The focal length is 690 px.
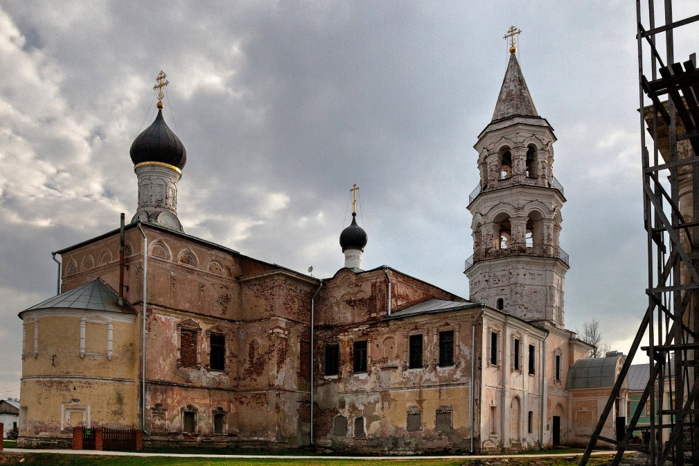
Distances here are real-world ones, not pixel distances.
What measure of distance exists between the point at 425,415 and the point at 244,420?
7.34 m

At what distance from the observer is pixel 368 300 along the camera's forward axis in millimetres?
28261

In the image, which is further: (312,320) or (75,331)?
(312,320)

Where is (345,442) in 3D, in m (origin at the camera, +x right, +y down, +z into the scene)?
(-0.17, 8.24, 27.32)

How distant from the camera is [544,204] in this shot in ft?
99.4

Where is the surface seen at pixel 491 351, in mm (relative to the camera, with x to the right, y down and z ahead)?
(5211, 4361, 25455)

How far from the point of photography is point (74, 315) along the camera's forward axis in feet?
77.8

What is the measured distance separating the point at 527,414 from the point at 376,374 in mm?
6109

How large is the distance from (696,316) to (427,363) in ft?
48.2

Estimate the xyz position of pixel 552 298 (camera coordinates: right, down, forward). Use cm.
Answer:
(872, 281, 2983)

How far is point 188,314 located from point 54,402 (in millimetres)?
5709

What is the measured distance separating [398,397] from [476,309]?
4.58 metres

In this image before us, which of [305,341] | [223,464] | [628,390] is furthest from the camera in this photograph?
[628,390]

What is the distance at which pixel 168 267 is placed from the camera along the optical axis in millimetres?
26331

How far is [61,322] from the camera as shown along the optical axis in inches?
933

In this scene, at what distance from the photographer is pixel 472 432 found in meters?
23.9

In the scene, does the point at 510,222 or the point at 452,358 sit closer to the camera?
the point at 452,358

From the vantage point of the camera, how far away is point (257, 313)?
2831 centimetres

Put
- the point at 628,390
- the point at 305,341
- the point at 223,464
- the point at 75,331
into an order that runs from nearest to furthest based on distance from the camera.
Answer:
1. the point at 223,464
2. the point at 75,331
3. the point at 305,341
4. the point at 628,390

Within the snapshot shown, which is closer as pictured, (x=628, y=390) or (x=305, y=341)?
(x=305, y=341)

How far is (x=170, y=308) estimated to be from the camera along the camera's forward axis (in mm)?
25873

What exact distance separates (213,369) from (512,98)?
18108 millimetres

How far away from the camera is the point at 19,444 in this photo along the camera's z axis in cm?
2256
